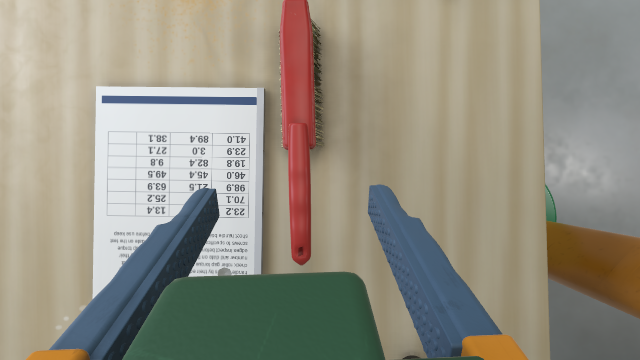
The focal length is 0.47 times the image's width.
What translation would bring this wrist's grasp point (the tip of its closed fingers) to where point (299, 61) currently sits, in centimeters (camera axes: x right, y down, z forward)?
(-0.8, -13.7, 15.9)

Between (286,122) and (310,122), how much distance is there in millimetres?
25

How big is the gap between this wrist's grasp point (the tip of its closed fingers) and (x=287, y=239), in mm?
230

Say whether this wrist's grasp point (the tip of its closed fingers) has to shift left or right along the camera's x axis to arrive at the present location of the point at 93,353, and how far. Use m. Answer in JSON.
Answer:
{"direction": "left", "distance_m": 0.039}

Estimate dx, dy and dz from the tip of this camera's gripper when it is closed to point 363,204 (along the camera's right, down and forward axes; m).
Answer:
(0.068, 0.019, 0.218)

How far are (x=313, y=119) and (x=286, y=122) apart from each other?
1.14 inches

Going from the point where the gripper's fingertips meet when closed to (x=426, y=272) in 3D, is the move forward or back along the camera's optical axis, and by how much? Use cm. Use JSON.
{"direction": "back", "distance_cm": 7.0}

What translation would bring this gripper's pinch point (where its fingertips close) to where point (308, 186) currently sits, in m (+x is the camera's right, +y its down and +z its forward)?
(0.002, -0.004, 0.150)

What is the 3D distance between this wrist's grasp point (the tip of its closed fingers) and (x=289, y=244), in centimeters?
23.2

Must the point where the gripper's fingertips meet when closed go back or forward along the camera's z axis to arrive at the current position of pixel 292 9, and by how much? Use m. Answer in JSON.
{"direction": "forward", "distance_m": 0.160}

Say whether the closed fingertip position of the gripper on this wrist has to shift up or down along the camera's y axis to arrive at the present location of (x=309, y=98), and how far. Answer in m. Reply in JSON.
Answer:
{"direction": "up", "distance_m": 0.097}

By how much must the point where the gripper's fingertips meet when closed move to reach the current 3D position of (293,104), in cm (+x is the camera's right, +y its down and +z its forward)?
(-1.4, -9.1, 15.8)

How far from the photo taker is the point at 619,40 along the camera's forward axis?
1.097 meters

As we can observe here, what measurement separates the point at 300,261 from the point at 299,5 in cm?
26.9

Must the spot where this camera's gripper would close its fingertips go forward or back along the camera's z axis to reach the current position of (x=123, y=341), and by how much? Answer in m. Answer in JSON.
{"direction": "back", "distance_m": 0.089}

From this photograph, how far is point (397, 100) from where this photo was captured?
0.385 meters

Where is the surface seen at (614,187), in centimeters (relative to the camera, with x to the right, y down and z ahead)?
(104.7, 2.7, 109.7)

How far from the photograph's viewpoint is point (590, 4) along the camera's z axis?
110.0 cm

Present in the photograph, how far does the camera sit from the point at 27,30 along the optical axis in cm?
39.4

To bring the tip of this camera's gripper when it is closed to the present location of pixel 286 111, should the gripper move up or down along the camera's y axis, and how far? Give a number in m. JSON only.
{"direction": "up", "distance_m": 0.084}
